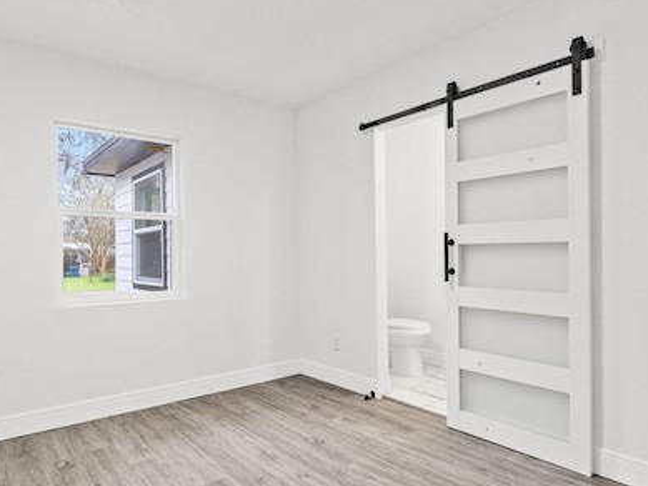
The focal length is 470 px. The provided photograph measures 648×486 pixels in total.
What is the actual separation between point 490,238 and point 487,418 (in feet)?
3.61

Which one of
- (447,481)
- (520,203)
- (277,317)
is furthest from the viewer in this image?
(277,317)

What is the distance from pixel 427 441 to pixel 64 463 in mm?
2114

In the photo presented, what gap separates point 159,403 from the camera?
342 cm

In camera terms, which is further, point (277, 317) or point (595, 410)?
point (277, 317)

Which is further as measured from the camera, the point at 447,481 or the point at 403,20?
the point at 403,20

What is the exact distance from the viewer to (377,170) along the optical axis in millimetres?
3788

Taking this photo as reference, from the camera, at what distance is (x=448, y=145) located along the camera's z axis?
3.18 metres

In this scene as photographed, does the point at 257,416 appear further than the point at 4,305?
Yes

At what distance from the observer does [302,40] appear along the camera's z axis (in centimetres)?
311

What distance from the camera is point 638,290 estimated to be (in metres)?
2.44

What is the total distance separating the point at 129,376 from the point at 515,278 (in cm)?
271

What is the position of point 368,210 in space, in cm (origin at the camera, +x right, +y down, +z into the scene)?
(34, -26, 382)

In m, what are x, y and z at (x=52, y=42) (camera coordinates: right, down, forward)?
(-1.79, -1.32, 2.88)

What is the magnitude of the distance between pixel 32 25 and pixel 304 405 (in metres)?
3.15

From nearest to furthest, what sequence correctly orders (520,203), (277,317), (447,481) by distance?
(447,481) → (520,203) → (277,317)

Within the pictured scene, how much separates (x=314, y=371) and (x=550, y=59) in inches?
118

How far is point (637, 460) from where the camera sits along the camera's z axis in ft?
7.97

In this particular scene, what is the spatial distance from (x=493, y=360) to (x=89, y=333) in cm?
267

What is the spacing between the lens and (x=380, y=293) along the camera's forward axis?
12.5 feet

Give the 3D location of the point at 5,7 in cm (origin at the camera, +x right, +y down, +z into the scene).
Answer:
(-180, -133, 244)

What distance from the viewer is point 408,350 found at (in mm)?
4397

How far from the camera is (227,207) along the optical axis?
13.0 feet
